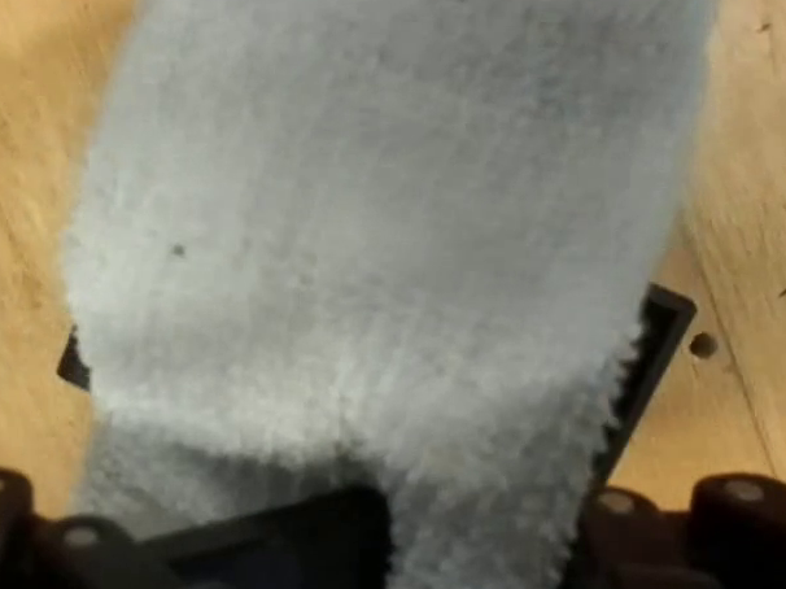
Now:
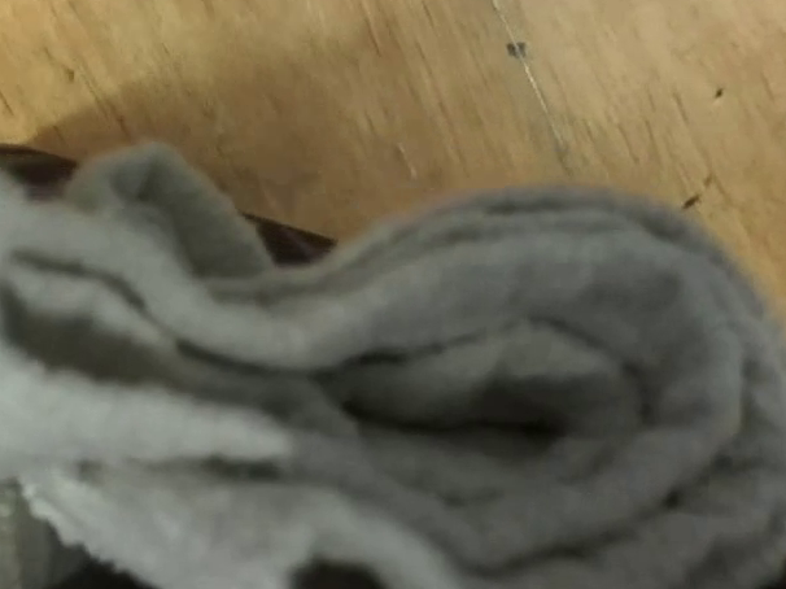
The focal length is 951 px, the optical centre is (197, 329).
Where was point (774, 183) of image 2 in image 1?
out of view
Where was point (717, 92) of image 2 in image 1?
out of view
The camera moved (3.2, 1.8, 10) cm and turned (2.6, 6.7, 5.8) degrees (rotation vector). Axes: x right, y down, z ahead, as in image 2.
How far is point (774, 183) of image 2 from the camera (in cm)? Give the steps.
Same point in image 1: out of view, so can't triangulate
Estimated depth ≈ 26.7 cm
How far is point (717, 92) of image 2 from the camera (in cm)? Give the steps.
Same point in image 1: out of view, so can't triangulate
Estimated depth ≈ 26.3 cm
